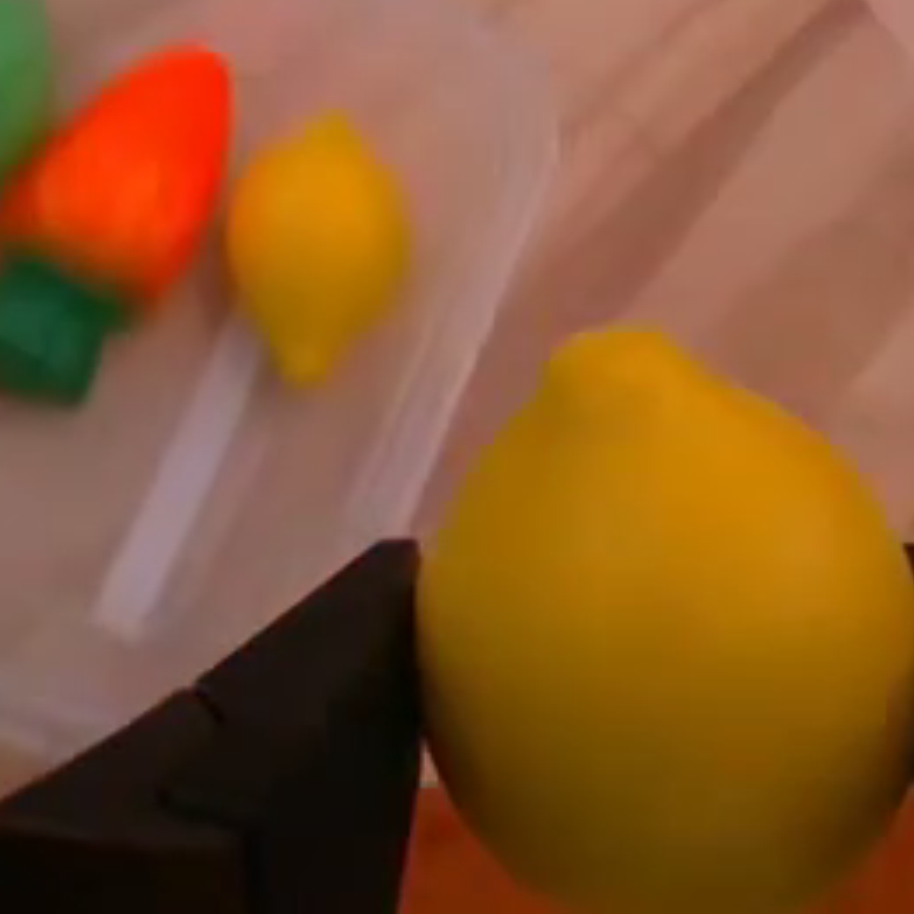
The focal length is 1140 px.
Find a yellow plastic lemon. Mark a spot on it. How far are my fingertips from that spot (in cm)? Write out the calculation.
Where the fingertips would meet: pixel (662, 612), depth ~ 11.0 cm
Yellow plastic lemon: pixel (670, 614), depth ~ 8.8 cm
Forward = object depth - fingertip depth = 8.8 - 11.0 = -2.2 cm
Right of the fingertips ~ -0.1 cm
Down from the fingertips ~ -0.4 cm
Distance = sqrt(forward**2 + right**2 + down**2) = sqrt((-2.2)**2 + (-0.1)**2 + (-0.4)**2) = 2.2 cm
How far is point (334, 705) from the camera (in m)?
0.075
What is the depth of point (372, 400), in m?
0.291
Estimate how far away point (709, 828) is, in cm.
8.9
